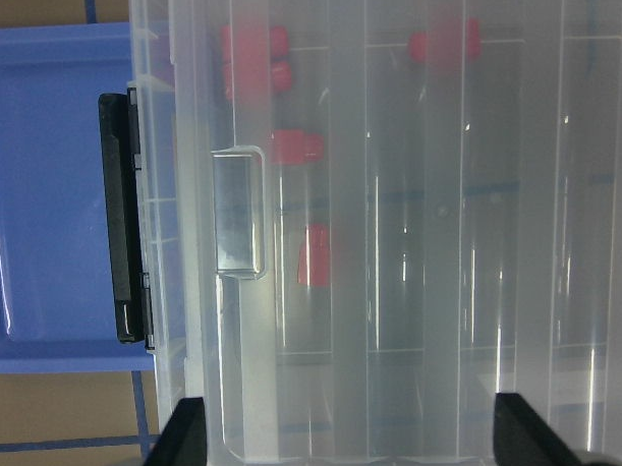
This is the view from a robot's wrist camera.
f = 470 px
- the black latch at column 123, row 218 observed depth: 326 mm
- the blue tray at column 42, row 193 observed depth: 476 mm
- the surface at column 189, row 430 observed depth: 128 mm
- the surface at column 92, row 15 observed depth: 457 mm
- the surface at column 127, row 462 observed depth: 503 mm
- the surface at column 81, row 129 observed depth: 469 mm
